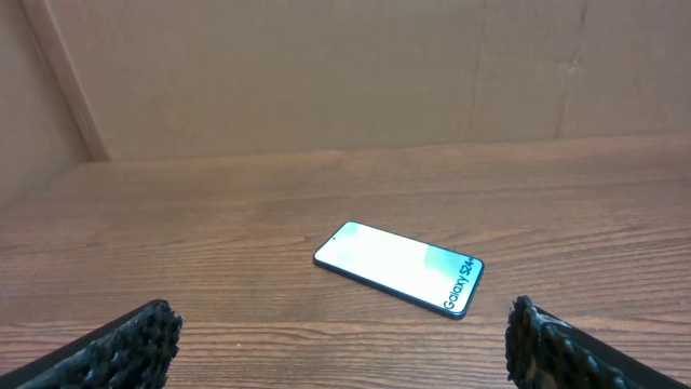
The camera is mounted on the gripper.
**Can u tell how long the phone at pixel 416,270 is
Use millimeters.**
156mm

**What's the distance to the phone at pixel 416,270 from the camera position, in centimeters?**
33.4cm

